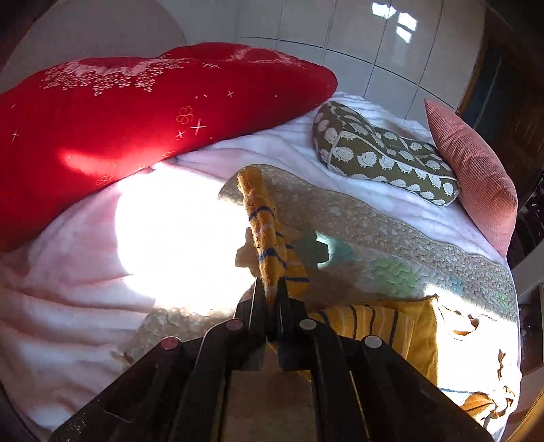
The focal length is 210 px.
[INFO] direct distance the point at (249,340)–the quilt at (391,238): 32.0 centimeters
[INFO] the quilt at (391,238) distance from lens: 31.1 centimeters
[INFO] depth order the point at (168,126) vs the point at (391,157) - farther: the point at (391,157)
